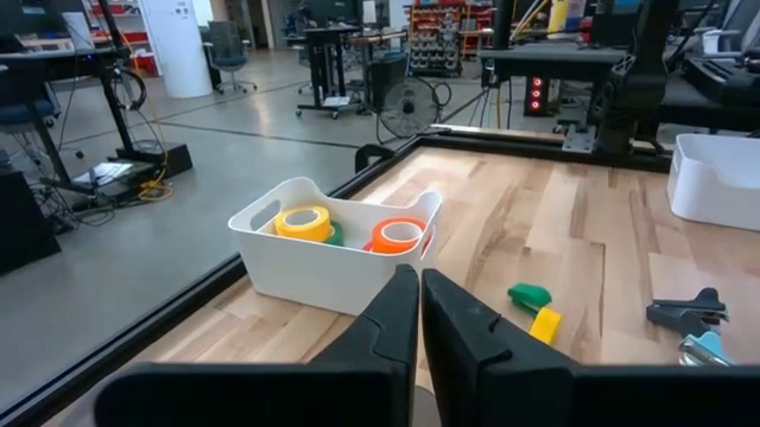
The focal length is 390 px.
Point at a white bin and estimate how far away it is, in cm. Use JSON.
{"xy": [325, 276], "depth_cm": 35.1}
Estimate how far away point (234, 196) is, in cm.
267.3
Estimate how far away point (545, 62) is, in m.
0.993
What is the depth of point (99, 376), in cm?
31.2
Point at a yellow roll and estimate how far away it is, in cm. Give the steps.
Position in the image: (302, 223)
Edges: (276, 224), (329, 224)
Span in pixels = 329 − 276 = 53 px
Real span ≈ 6.0 cm
Distance = focal length × real span ÷ span in pixels = 390 × 6.0 ÷ 53 = 44.2 cm
